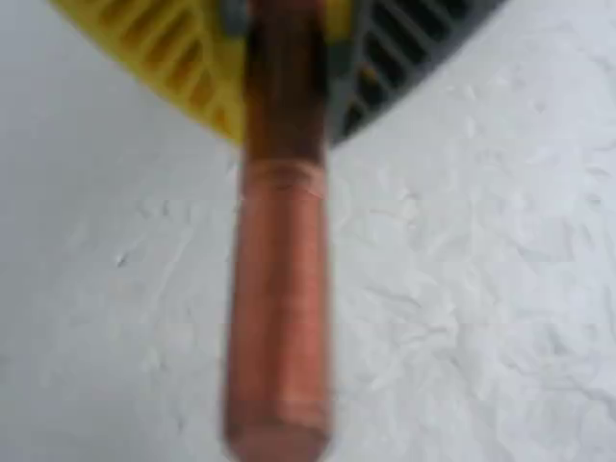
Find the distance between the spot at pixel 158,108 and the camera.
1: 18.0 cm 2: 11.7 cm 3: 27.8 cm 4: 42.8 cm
1
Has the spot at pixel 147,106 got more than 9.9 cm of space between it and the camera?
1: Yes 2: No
1
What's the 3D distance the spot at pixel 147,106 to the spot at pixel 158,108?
0.4 cm.
